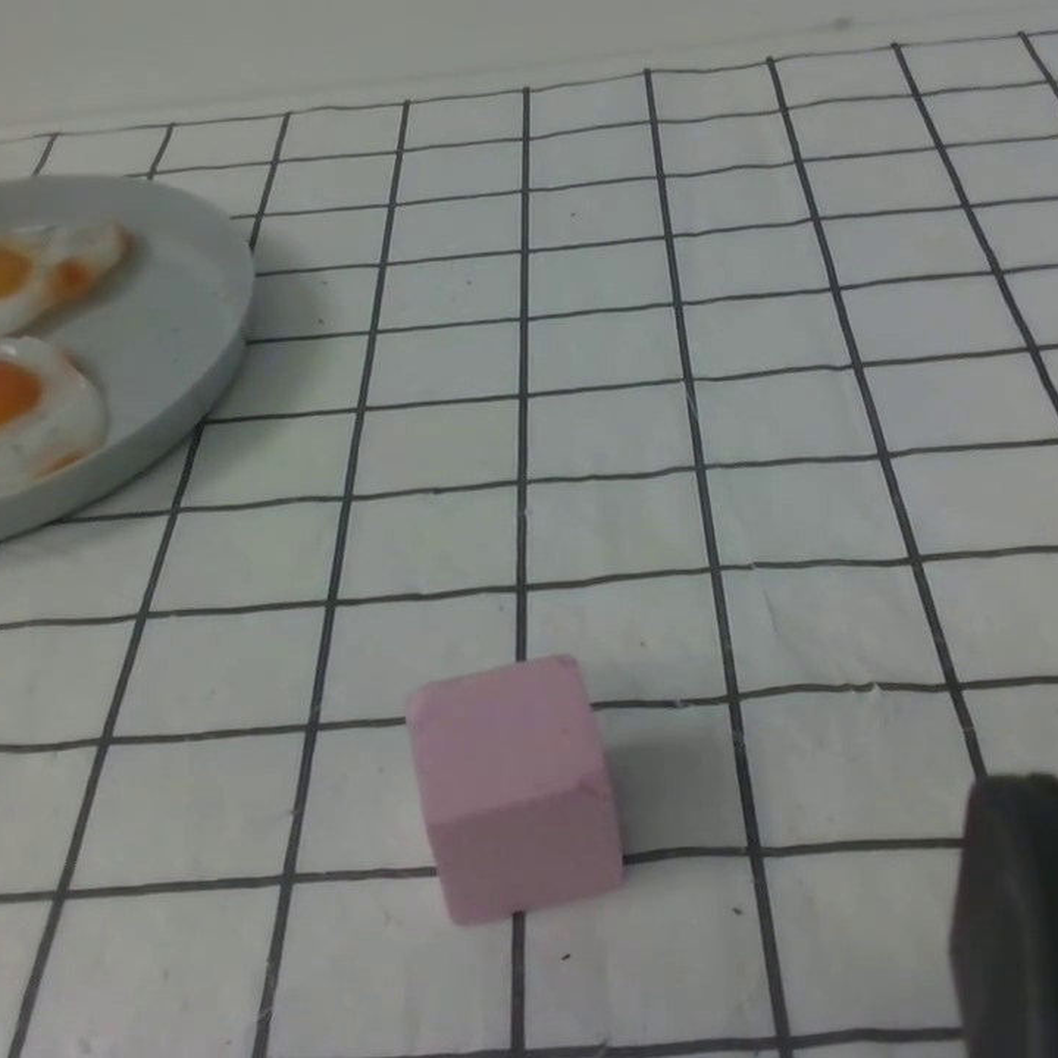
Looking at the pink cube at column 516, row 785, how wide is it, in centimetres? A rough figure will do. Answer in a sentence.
The breadth of the pink cube at column 516, row 785 is about 3 cm.
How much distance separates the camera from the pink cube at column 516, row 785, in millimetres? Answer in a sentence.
Relative to the camera, the pink cube at column 516, row 785 sits at a depth of 239 mm.
